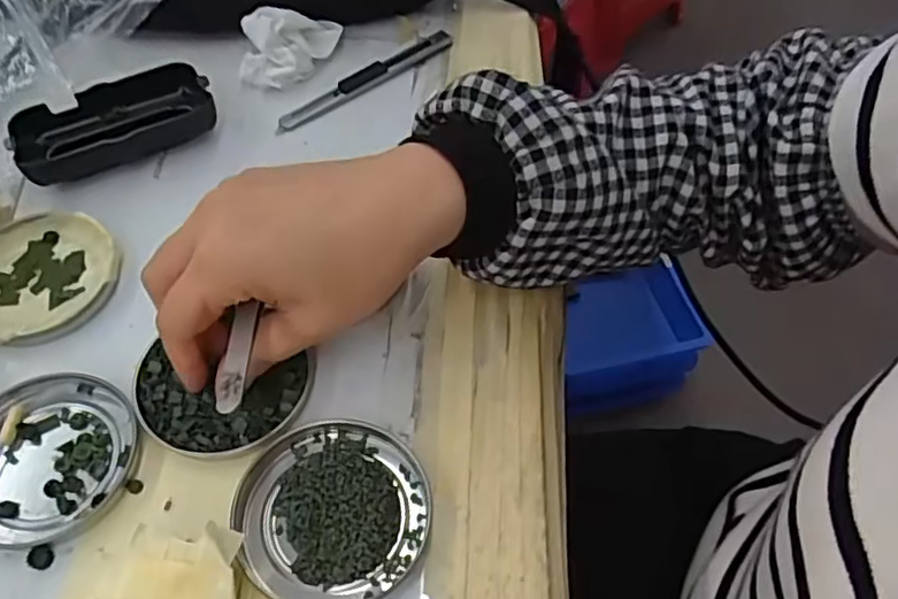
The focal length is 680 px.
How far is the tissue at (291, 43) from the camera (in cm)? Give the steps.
Edges: (241, 30), (343, 30)
Real span ≈ 6.4 cm
Span in the image = 343 − 241 = 102 px
Distance = focal length × real span ÷ span in the image = 680 × 6.4 ÷ 102 = 42.7 cm
